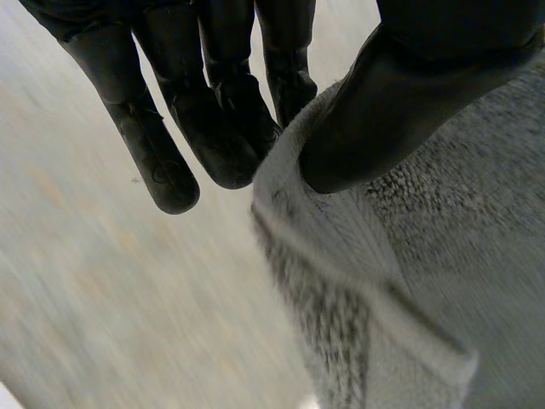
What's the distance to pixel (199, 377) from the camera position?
22.5 in
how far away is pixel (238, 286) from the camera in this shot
24.1 in
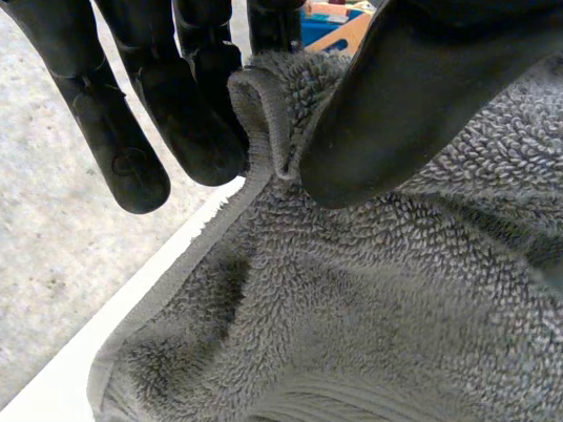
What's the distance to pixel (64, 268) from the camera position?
22.4 in
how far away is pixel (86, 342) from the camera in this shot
20.6 in
